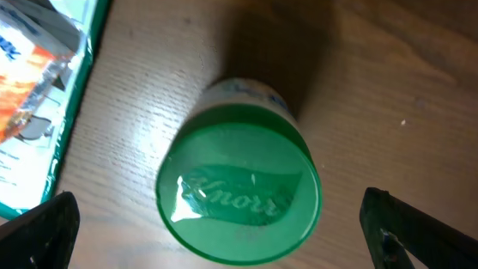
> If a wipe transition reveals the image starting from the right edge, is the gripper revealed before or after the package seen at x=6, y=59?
before
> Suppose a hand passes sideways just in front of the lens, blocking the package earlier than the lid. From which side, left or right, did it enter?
left
